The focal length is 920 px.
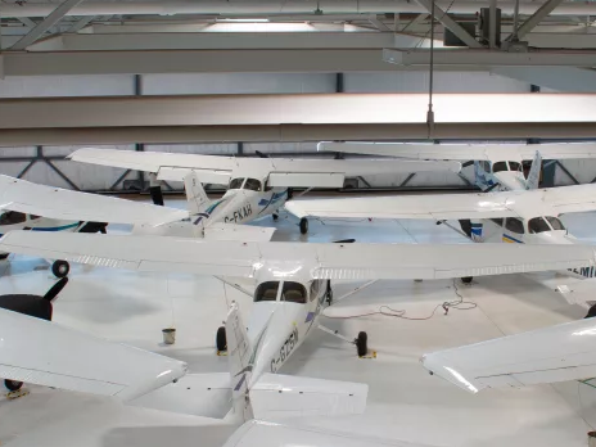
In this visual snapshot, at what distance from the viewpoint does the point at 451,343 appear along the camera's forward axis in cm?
1525

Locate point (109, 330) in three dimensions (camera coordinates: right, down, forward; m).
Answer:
(-3.21, 1.84, 16.02)

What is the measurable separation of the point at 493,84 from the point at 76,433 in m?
21.2

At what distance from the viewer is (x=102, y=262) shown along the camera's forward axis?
14.6m

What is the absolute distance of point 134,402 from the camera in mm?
9705

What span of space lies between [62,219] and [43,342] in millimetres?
7407

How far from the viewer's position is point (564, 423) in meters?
12.2

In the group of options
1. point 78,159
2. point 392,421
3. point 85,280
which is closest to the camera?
point 392,421

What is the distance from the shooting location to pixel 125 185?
96.9 feet

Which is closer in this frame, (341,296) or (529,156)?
(341,296)

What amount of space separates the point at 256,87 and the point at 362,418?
1959 centimetres

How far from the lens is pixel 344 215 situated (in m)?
17.3

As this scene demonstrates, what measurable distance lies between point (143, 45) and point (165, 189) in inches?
631

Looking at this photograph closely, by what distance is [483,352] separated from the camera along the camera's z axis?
9957 millimetres

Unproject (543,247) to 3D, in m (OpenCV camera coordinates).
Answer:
(3.84, 0.37, 14.22)

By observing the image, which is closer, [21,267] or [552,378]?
[552,378]

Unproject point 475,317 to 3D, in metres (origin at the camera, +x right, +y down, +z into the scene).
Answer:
(3.24, 1.72, 16.61)

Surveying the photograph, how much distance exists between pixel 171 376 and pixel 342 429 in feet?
10.1

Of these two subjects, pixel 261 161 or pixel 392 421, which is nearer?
pixel 392 421

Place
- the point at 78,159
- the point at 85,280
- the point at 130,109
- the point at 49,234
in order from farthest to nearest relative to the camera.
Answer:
the point at 78,159
the point at 85,280
the point at 49,234
the point at 130,109

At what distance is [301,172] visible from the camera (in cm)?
2157

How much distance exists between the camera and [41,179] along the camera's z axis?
29445 mm

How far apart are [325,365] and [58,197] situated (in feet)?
24.5
